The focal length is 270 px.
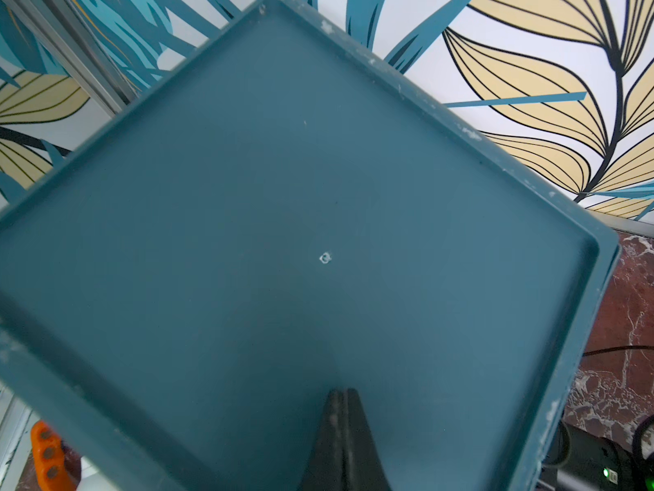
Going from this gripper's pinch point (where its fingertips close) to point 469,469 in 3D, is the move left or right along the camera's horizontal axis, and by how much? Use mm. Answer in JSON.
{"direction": "right", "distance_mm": 46}

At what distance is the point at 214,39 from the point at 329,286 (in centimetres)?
12.6

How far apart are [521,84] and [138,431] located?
36.3 centimetres

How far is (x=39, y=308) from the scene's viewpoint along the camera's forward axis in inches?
3.92

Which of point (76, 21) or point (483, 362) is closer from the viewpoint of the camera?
point (483, 362)

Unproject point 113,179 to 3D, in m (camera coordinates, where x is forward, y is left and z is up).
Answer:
(0.117, 0.087, 0.025)

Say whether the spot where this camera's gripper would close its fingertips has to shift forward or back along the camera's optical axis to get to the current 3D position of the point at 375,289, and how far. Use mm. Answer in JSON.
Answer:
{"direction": "forward", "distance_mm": 18}

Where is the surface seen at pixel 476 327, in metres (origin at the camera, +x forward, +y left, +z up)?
(0.111, -0.063, -0.032)

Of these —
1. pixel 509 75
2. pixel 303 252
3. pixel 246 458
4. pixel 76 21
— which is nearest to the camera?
pixel 246 458

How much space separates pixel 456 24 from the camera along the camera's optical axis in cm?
22.4

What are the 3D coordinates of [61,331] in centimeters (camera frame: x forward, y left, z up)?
(9.8, 9.0, -2.7)

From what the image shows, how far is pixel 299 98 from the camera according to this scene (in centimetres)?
13.7

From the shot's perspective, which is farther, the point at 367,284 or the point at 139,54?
the point at 139,54

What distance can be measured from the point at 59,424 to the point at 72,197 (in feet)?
0.245

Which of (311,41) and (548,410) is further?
(311,41)

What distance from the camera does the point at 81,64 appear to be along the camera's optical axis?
1.040 ft

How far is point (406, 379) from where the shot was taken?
10.3cm

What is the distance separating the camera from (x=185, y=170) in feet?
0.398

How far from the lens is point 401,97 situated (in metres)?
0.139

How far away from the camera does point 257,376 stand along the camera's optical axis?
0.100m

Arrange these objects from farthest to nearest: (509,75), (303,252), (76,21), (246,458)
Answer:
(76,21)
(509,75)
(303,252)
(246,458)

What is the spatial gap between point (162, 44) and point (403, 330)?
36.7cm

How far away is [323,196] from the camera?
124 millimetres

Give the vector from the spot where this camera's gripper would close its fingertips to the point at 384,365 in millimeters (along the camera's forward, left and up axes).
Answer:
(8, -17, 7)

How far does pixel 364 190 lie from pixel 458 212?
4.6 cm

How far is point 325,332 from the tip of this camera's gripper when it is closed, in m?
0.023

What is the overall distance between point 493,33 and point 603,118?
0.164 meters
